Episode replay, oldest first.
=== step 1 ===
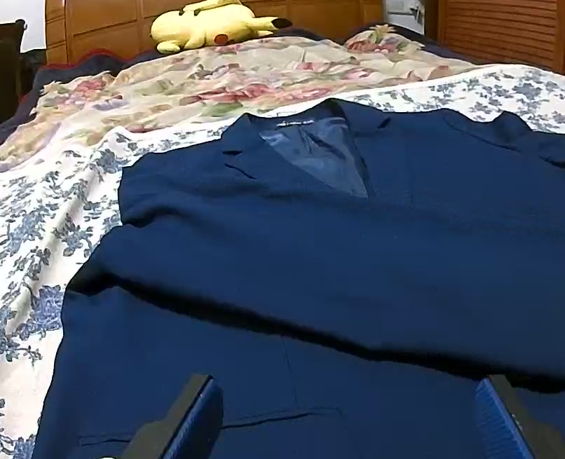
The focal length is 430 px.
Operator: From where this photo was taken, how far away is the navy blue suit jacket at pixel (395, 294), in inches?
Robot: around 9.1 in
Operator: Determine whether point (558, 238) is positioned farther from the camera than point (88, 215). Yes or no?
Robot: no
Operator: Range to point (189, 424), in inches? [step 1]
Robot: around 3.6 in
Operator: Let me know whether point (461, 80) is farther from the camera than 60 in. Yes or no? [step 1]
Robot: no
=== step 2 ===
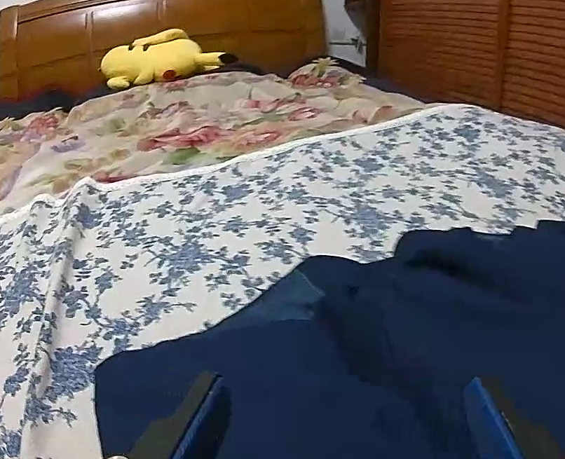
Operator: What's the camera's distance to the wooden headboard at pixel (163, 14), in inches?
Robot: around 61.5 in
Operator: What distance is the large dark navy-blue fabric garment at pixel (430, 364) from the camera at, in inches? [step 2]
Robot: around 9.2 in
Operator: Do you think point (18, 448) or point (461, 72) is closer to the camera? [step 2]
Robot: point (18, 448)
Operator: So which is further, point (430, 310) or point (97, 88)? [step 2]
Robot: point (97, 88)
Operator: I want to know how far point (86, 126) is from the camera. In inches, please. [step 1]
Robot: around 31.2 in
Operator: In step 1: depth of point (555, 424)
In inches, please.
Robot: around 5.5 in
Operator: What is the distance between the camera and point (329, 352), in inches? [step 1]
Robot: around 7.9 in
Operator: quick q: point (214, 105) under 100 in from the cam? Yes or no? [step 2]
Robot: yes
